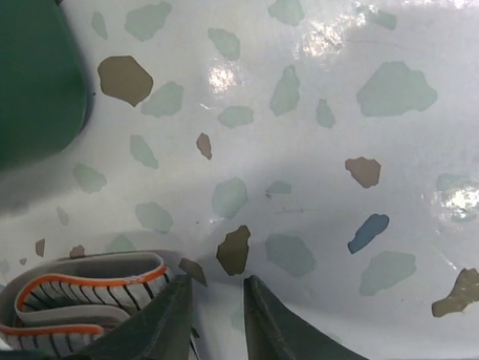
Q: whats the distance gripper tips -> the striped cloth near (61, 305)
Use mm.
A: approx. 64 millimeters
